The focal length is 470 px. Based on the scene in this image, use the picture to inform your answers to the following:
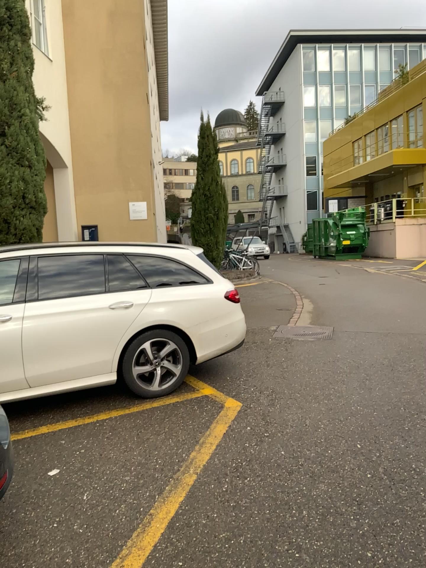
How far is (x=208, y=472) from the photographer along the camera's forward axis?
10.1 ft

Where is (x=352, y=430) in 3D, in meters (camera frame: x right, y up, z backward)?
(1.08, -1.17, -3.63)

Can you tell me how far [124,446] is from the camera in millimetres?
3482

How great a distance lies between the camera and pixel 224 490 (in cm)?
285

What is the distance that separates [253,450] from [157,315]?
159cm

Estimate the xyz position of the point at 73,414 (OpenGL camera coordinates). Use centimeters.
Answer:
(-120, -118, -409)

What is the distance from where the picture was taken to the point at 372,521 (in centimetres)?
253

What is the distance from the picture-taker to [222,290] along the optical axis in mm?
4926

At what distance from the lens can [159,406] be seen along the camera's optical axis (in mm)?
4211

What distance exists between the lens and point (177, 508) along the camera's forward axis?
269cm

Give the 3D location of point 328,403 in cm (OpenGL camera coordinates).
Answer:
(102, -110, -415)

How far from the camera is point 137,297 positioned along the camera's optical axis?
4523 millimetres

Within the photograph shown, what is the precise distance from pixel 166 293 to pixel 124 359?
0.77m

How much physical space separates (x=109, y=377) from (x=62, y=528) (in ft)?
5.87

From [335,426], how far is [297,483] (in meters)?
0.94

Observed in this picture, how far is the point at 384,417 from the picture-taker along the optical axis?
3.86 metres

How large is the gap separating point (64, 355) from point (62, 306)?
0.42m

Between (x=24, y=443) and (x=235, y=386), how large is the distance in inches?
77.6
